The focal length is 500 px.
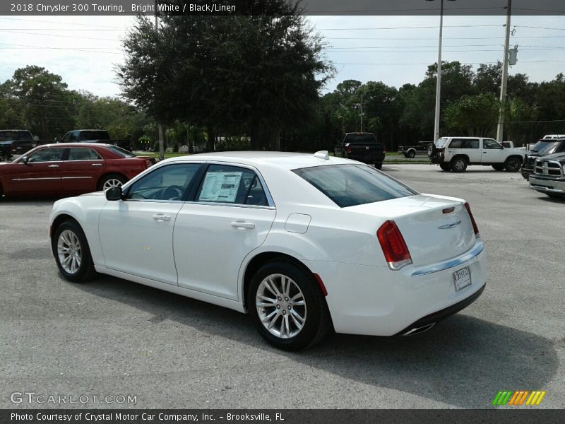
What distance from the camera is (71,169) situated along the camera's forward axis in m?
13.0

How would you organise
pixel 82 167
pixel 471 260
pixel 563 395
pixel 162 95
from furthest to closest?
pixel 162 95
pixel 82 167
pixel 471 260
pixel 563 395

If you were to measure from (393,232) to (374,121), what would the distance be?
75.5 metres

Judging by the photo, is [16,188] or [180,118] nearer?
[16,188]

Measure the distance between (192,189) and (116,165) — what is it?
916 centimetres

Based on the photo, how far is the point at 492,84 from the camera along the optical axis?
70000 mm

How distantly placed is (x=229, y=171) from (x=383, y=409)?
8.04 feet

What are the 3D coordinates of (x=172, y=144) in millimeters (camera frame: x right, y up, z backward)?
(-14729, 9046, -66500)

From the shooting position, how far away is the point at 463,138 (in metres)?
24.6

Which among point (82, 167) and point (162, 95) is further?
point (162, 95)

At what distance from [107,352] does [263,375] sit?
1.30m

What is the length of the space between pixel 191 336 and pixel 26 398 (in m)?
1.39

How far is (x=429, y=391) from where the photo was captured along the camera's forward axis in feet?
11.0

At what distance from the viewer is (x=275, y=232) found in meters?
3.94

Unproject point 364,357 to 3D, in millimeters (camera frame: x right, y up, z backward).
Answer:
(649, -1144, -3908)

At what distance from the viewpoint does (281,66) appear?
22.9 meters

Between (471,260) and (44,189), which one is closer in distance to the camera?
(471,260)

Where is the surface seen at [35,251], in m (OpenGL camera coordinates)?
(-3.71, -0.60, -7.45)

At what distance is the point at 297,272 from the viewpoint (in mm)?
3793

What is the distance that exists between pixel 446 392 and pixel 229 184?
96.8 inches

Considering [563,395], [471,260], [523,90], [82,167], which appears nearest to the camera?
[563,395]

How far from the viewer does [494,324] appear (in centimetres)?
459

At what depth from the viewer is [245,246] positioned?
4102 millimetres
